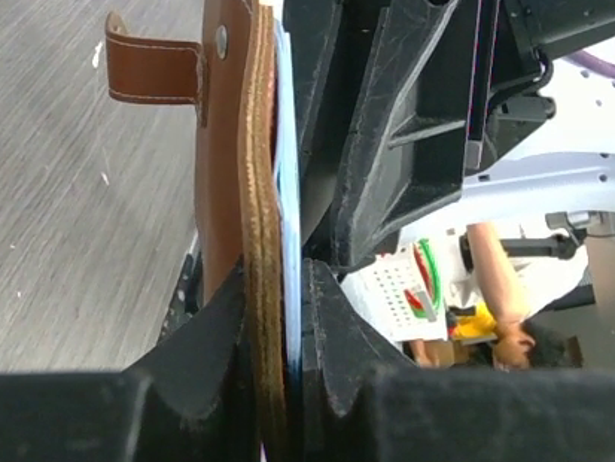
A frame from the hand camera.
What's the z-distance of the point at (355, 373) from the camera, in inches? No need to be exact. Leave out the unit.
3
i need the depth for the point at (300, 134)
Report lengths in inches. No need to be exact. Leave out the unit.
6
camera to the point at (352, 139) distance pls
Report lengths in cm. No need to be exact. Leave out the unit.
16
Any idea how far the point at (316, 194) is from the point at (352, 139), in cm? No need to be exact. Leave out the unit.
2
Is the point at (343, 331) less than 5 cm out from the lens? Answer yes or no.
no
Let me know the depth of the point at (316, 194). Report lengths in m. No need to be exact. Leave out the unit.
0.17
